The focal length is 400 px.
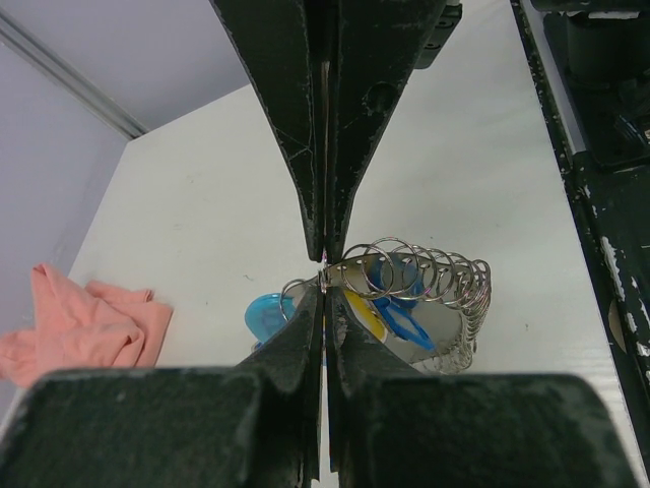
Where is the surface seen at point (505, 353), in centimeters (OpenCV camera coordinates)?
(11.8, 7.4, 26.6)

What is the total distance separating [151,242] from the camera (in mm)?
555

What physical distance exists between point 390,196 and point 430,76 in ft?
0.52

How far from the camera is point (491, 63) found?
15.84 inches

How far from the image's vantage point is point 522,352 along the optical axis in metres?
0.26

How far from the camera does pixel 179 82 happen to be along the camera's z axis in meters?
0.72

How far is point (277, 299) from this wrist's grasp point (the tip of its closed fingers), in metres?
0.04

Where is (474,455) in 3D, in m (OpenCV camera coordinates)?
(0.011, 0.016, 0.029)

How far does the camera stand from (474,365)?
0.27m

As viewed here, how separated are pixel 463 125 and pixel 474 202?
0.301 ft

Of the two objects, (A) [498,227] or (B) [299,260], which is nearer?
(A) [498,227]

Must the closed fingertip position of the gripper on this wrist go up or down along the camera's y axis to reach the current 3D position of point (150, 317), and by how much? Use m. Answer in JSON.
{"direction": "down", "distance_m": 0.064}

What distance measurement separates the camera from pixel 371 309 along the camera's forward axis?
16.1 centimetres

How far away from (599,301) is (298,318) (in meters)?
0.24

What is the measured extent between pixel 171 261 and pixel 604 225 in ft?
1.52

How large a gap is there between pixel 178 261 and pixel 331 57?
458 millimetres

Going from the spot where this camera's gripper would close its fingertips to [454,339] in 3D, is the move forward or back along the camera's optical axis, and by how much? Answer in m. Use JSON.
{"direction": "forward", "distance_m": 0.082}

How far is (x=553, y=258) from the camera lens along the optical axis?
28.1cm

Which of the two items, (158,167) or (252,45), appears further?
(158,167)

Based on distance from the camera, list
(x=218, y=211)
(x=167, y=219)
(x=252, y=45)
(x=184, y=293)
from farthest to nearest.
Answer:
(x=167, y=219), (x=218, y=211), (x=184, y=293), (x=252, y=45)

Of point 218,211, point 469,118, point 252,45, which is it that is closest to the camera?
point 252,45

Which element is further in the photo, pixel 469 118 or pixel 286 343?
pixel 469 118

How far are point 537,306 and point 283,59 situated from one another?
25.1cm

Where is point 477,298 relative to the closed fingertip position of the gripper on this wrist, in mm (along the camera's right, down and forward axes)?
(73, 7, 40)

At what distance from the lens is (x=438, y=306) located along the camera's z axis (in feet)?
0.62

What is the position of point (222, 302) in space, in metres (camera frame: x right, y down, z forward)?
(-0.116, 0.064, 0.426)

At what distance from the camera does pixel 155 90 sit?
74.3 cm
